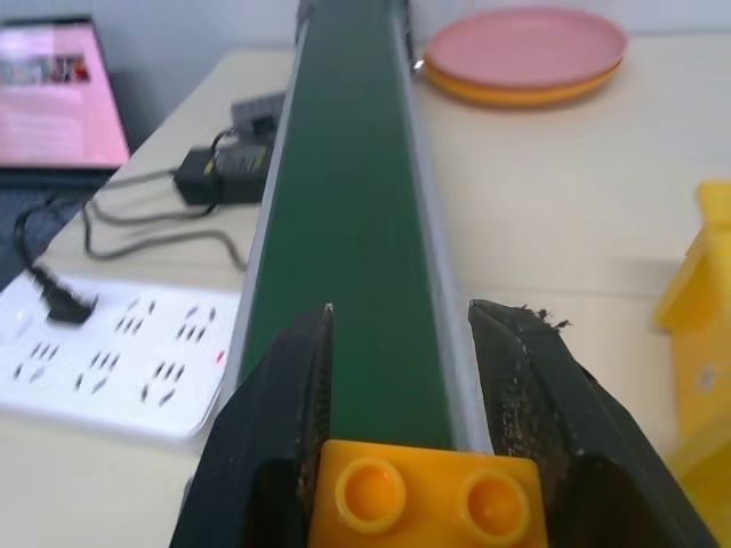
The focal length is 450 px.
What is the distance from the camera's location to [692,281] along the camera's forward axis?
0.205 metres

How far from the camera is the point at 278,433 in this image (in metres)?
0.061

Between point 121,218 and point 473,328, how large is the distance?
377 mm

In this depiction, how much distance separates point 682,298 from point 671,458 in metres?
0.081

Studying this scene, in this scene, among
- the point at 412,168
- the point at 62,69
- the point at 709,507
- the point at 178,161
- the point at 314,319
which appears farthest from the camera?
the point at 62,69

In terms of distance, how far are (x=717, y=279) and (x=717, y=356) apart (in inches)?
1.21

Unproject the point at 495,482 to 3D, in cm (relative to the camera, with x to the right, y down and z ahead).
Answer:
(1.9, 3.0, 6.5)

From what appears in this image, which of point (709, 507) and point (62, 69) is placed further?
point (62, 69)

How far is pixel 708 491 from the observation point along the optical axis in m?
0.151

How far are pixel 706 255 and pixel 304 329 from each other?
0.637 ft

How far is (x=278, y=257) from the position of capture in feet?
0.712

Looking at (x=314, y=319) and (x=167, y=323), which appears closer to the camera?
(x=314, y=319)

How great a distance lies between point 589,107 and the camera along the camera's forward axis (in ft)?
1.375

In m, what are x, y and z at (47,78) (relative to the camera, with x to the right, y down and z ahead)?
(-0.537, -0.334, 0.750)

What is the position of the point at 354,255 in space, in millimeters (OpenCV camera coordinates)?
(-5, -10, 210)

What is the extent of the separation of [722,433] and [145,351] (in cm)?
26.1

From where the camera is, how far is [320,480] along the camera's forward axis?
0.069 meters

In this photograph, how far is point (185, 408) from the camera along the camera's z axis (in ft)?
0.728

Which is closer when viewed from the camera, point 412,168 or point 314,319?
point 314,319

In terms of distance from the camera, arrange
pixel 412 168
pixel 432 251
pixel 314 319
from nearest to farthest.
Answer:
pixel 314 319
pixel 432 251
pixel 412 168

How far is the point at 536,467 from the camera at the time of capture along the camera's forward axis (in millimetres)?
69

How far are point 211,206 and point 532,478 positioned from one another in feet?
1.179

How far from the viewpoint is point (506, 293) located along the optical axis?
0.909 feet
